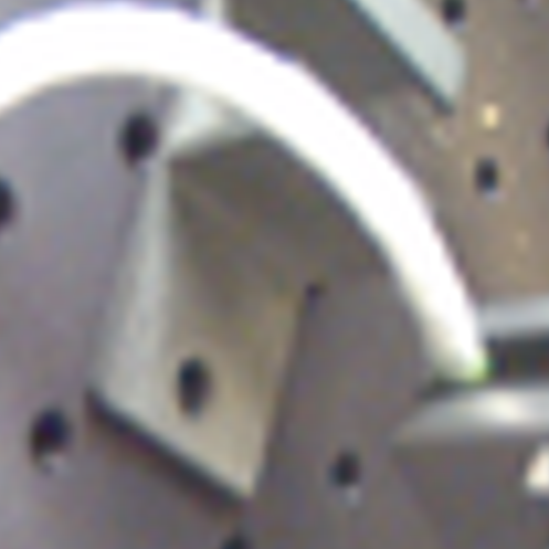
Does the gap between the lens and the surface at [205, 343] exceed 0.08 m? yes
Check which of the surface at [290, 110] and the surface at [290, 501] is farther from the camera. the surface at [290, 501]
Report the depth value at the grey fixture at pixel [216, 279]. ~0.162 m
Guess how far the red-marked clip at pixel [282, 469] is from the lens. not in view
